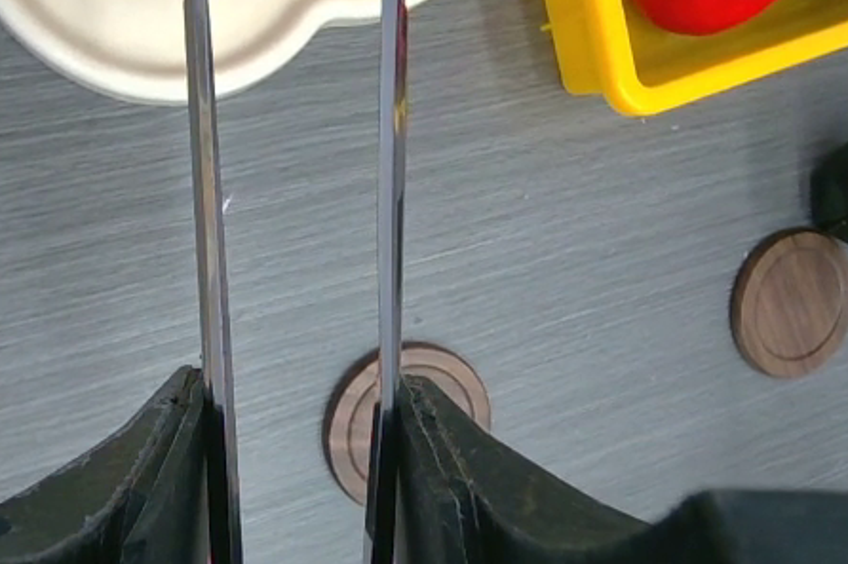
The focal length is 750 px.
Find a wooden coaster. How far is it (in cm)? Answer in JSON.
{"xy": [797, 291], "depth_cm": 43.9}
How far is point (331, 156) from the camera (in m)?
0.353
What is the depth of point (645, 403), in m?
0.427
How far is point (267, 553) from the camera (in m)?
0.373
